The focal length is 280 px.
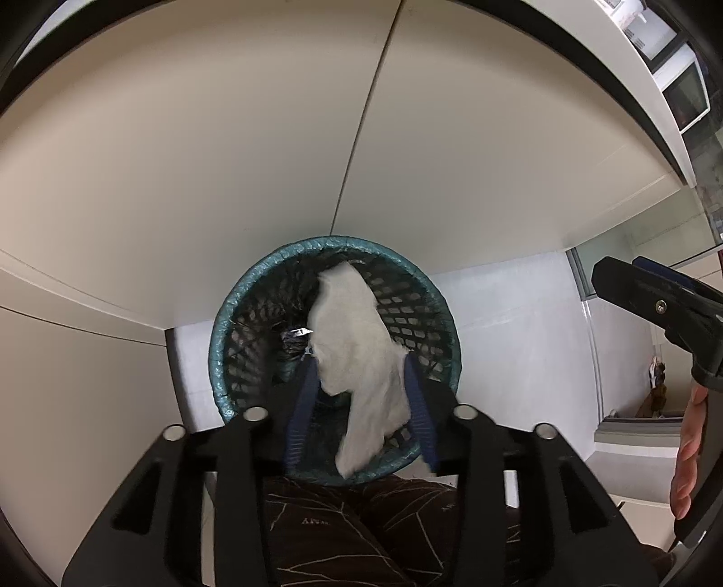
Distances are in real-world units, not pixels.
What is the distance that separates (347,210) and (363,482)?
307mm

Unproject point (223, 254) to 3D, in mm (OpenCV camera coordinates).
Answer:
(-173, -54, 324)

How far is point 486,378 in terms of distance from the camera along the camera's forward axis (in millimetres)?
867

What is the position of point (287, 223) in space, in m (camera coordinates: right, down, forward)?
(-0.081, -0.083, 0.300)

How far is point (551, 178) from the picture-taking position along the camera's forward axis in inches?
11.84

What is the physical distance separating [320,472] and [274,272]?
228 millimetres

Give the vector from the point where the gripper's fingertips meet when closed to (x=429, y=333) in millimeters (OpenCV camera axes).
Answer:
(92, 13, 220)

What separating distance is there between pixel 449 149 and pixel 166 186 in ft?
0.821

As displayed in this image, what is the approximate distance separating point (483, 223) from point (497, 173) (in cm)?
16.9

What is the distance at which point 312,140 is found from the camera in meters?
0.183

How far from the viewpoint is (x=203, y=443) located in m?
0.065

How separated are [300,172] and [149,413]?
56.8 cm

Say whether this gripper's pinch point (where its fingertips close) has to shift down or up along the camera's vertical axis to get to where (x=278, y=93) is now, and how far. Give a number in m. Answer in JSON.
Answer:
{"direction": "up", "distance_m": 0.158}

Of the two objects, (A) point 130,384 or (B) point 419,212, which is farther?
(A) point 130,384

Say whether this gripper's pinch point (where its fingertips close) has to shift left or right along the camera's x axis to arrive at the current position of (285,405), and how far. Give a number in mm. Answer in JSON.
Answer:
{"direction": "left", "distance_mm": 23}

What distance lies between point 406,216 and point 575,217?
1.627 ft

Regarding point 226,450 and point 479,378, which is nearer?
point 226,450

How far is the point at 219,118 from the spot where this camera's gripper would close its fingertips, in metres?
0.172

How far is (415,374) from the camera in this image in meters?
0.102

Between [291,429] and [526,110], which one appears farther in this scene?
[526,110]

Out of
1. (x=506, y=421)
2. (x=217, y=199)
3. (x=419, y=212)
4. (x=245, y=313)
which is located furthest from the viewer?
(x=506, y=421)

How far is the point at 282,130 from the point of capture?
164mm

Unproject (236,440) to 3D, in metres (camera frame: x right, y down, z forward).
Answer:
(-0.033, 0.039, 0.062)

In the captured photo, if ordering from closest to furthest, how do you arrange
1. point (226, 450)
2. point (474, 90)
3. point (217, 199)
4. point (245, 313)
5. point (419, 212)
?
point (226, 450), point (474, 90), point (217, 199), point (245, 313), point (419, 212)

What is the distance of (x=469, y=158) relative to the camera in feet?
0.798

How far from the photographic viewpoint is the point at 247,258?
1.180ft

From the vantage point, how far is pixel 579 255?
1.066m
